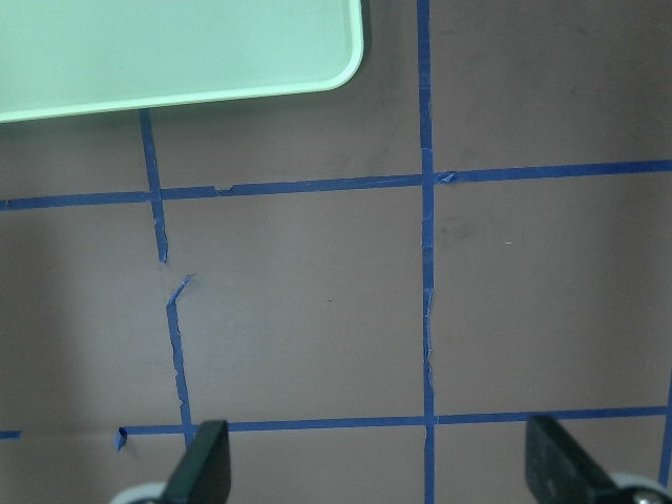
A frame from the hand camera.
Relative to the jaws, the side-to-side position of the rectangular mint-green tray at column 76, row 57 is 0.23 m left.
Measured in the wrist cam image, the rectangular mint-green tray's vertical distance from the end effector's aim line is 0.20 m up.
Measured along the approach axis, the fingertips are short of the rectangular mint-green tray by 0.27 m.
